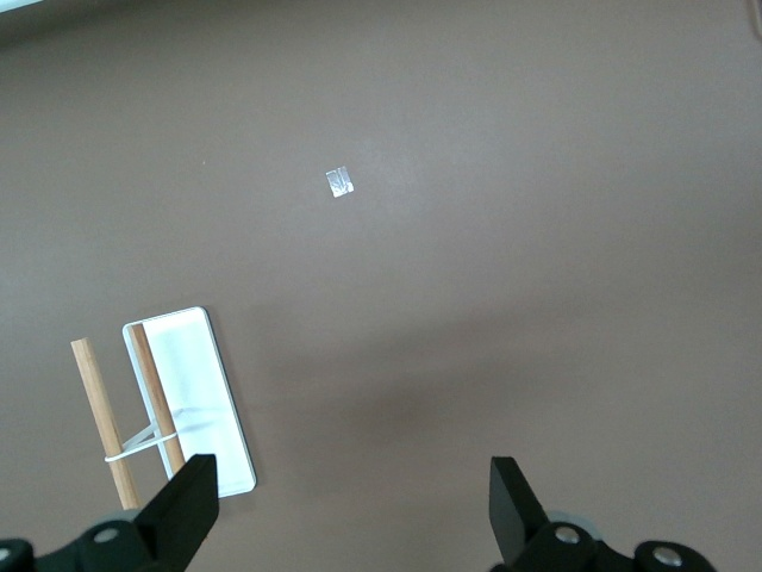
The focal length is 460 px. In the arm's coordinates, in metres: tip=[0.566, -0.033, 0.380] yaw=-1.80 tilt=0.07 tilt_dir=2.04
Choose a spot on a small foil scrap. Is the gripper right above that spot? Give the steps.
Small foil scrap: at (339, 181)
Where the gripper would land: (394, 299)
Gap right in the image ~ -0.061 m
Gap up in the image ~ 0.139 m
Image right, in the arm's axes = (cos(yaw), sin(yaw)) = (cos(-1.80), sin(-1.80)) = (-0.227, -0.974)
Image up, in the arm's axes = (-sin(yaw), cos(yaw)) = (0.974, -0.227)
Move = gap right * image right + gap up * image up = -0.061 * (-0.227, -0.974) + 0.139 * (0.974, -0.227) = (0.149, 0.028) m
Goal = tip + move = (0.566, -0.033) + (0.149, 0.028) = (0.715, -0.005) m
Distance to move = sqrt(0.149**2 + 0.028**2) = 0.152 m
Lined up (within 0.02 m)? 0.152 >= 0.02, so no
